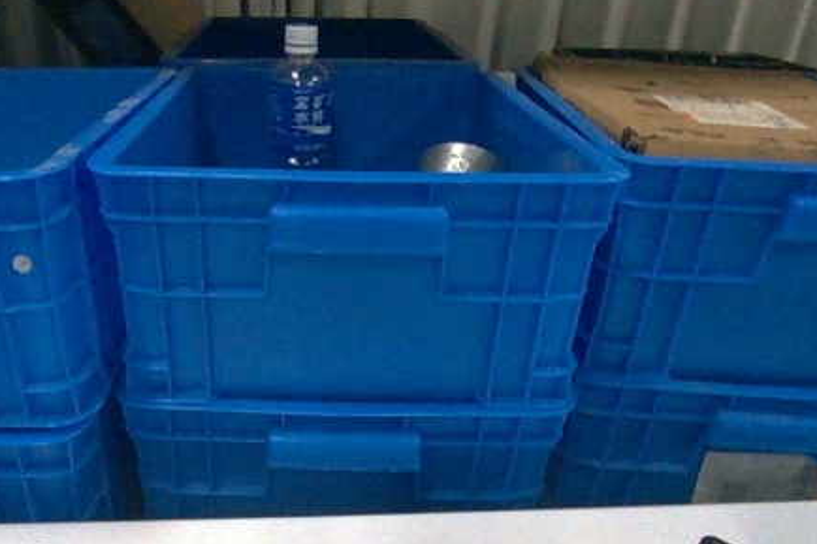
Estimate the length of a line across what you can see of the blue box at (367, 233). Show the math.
True size ~ 29.0 cm
Opposite edges: (113, 233), (601, 233)
Size in pixels = 601 - 113 = 488 px
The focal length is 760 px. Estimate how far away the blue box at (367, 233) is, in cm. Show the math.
Depth = focal length * true size / size in pixels = 760 * 29.0 / 488 = 45.2 cm
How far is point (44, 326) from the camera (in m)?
0.442
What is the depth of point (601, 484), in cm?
59.3
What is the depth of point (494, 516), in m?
0.492
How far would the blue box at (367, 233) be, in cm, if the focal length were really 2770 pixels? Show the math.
Depth = focal length * true size / size in pixels = 2770 * 29.0 / 488 = 164.6 cm
